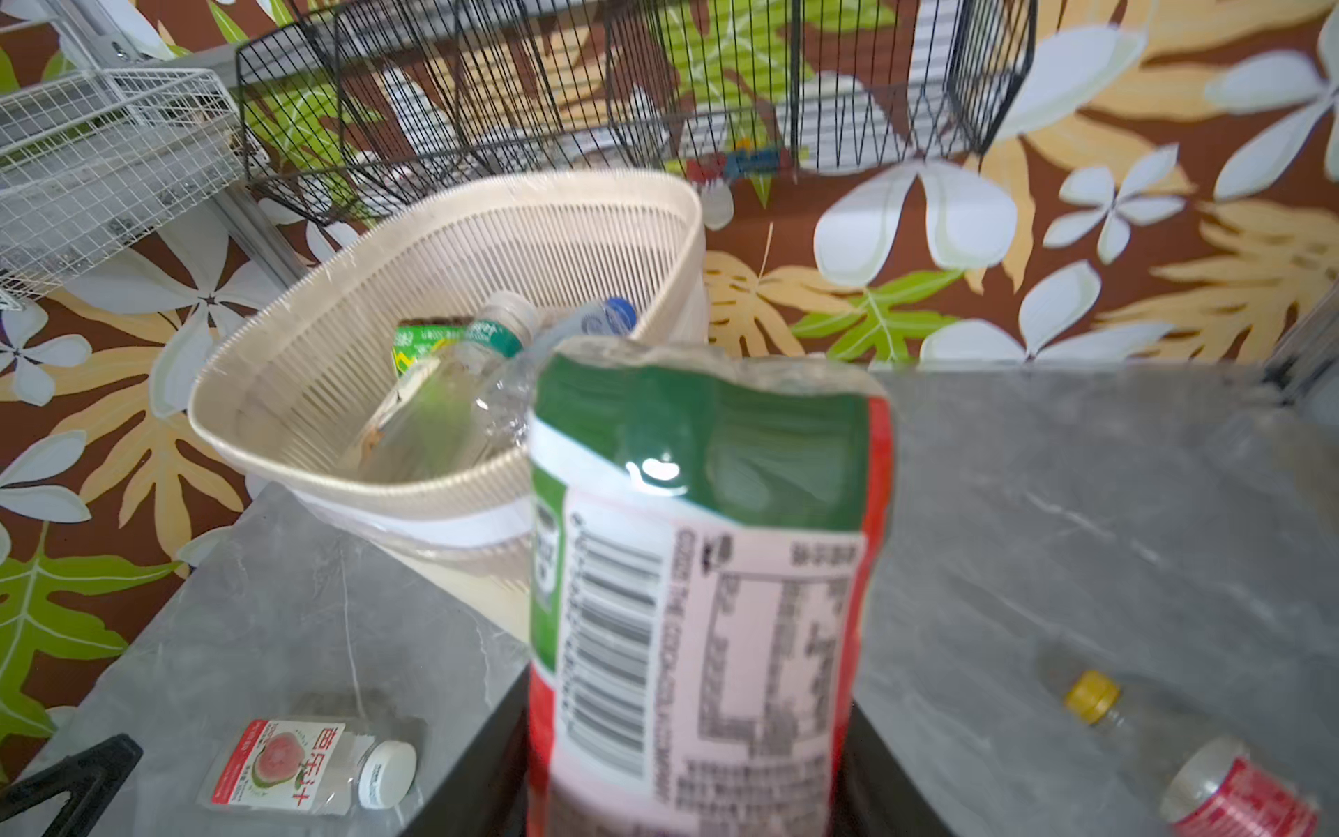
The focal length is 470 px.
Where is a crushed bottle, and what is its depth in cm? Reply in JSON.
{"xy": [696, 543], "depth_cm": 5.3}
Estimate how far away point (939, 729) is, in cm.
33.3
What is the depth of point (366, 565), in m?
0.52
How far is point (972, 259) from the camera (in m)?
0.48
